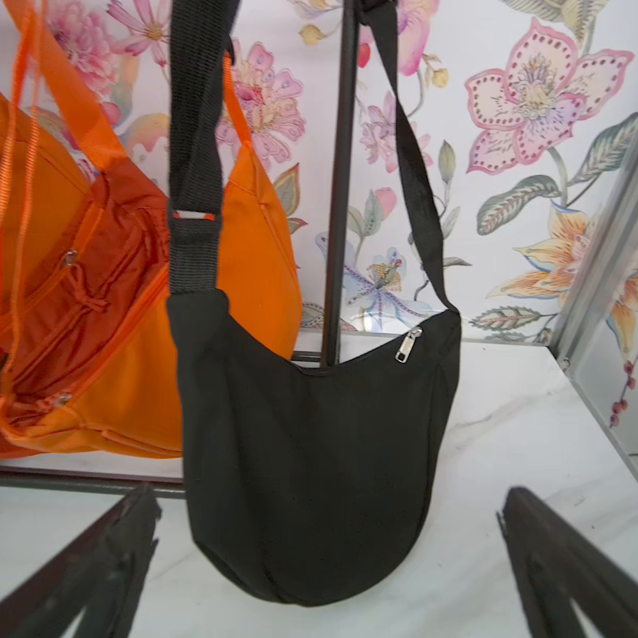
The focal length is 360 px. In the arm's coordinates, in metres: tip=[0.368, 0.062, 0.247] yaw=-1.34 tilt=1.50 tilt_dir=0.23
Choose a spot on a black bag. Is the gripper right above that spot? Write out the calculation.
Black bag: pixel (315, 442)
Where the gripper would land: below the picture
Error right in the picture ~ -0.010 m
Error up in the picture ~ 0.135 m
Picture right, in the arm's axes = (cos(yaw), sin(yaw)) = (cos(-1.34), sin(-1.34)) = (0.229, -0.973)
Picture up, in the arm's axes = (-sin(yaw), cos(yaw)) = (0.973, 0.229)
Move = error right * picture right + error up * picture up = -0.010 * (0.229, -0.973) + 0.135 * (0.973, 0.229) = (0.129, 0.041) m
Target = tip + move = (0.368, 0.062) + (0.129, 0.041) = (0.497, 0.103) m
Length of the move = sqrt(0.129**2 + 0.041**2) = 0.135 m
Lined up (within 0.02 m)? 0.135 >= 0.02, so no
